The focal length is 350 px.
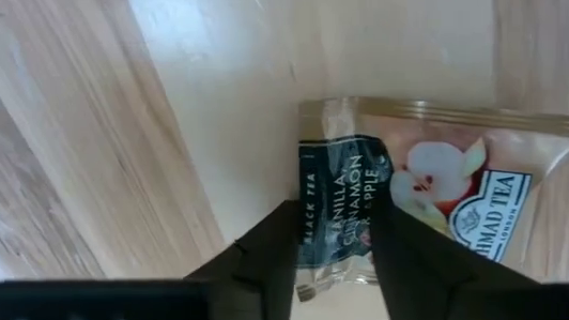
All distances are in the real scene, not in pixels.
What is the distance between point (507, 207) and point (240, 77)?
0.07m

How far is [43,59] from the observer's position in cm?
7.6

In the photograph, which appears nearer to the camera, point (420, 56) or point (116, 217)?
point (420, 56)

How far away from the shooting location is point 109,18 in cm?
7.2

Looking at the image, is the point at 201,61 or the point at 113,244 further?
the point at 113,244

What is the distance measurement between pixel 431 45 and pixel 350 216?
4.5 centimetres

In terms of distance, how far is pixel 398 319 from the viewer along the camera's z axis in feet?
0.27

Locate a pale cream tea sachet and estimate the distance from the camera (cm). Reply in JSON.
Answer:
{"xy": [463, 183], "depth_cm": 8.2}

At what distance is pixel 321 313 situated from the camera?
0.354 feet

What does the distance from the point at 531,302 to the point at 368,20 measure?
0.187 ft

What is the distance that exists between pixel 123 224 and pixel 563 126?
4.41 inches

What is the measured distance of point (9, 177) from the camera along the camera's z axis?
8.8 cm

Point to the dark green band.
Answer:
[334,191]

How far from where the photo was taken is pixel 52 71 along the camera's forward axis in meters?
0.08

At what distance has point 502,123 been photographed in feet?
0.25

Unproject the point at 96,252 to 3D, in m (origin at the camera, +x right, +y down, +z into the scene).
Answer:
(-0.052, 0.025, 0.099)

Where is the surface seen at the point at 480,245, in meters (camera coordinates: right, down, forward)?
(0.053, 0.023, 0.090)

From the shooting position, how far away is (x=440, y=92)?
0.245ft
